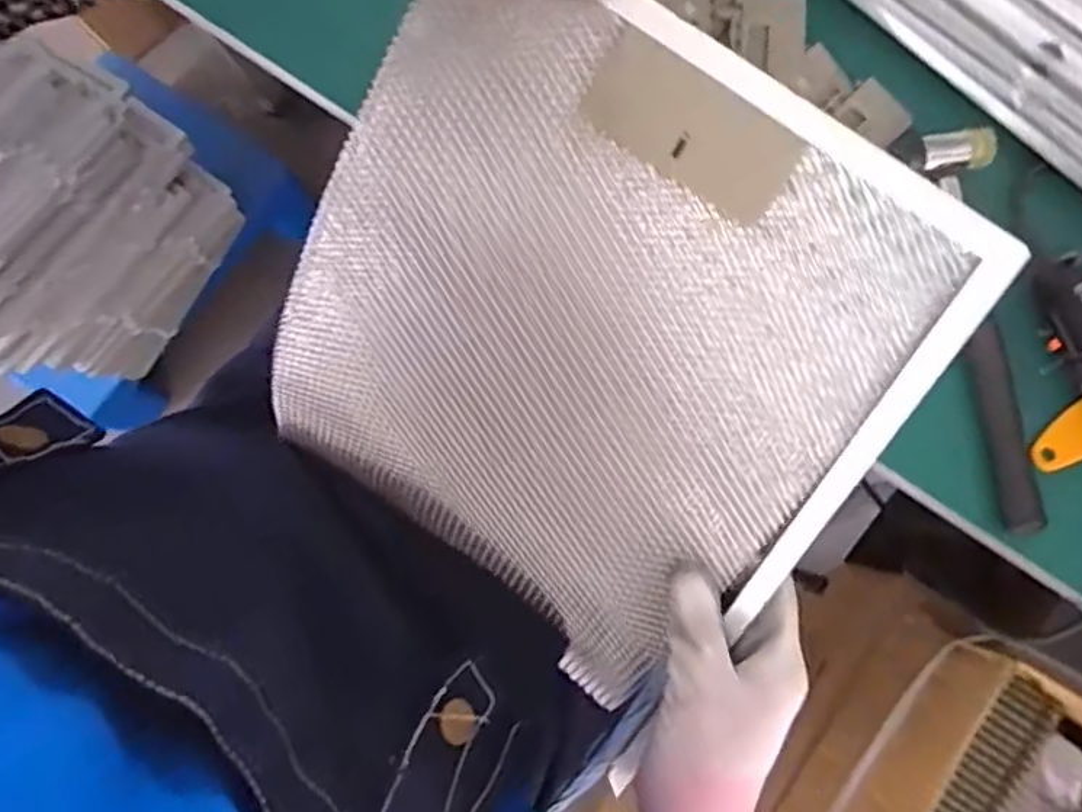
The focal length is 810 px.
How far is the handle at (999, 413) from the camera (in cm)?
48.6
